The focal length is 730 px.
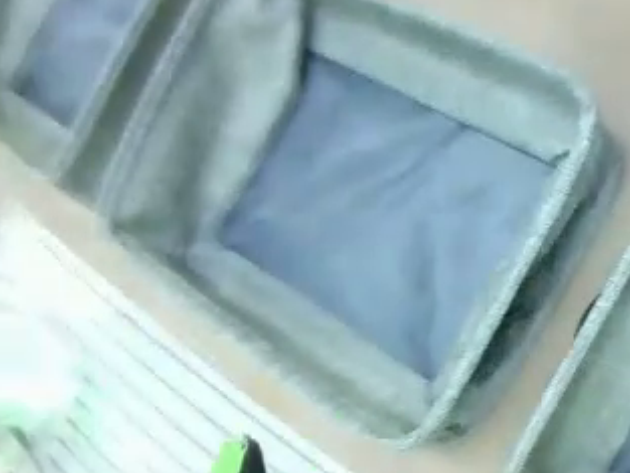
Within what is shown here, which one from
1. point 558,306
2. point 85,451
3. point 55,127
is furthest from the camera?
point 85,451

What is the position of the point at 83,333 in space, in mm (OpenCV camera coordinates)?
(-267, 107, 802)

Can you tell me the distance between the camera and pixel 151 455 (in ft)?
2.372

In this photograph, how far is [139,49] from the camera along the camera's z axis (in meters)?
0.516

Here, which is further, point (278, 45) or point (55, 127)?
point (55, 127)

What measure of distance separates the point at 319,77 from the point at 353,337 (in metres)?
0.191

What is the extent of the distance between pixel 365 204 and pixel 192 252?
0.464 feet

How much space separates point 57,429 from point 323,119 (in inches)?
19.87

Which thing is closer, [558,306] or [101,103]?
[558,306]

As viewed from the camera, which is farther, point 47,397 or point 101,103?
point 47,397

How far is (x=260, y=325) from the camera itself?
0.505 metres

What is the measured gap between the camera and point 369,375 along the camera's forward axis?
0.462m

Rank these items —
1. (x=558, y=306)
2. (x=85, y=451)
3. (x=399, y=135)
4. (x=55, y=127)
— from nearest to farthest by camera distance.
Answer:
(x=558, y=306) < (x=399, y=135) < (x=55, y=127) < (x=85, y=451)

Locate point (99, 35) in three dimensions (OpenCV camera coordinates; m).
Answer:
(-0.210, -0.189, 0.661)

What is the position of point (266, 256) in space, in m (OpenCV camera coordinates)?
(-0.035, 0.014, 0.527)

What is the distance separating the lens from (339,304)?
0.491 meters

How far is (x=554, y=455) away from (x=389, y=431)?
96 millimetres

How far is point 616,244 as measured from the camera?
16.20 inches

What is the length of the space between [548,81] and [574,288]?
0.428 ft

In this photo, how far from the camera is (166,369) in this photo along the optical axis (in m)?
0.736

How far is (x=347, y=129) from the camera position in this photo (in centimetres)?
51.2

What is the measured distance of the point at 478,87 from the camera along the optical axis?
1.441 ft
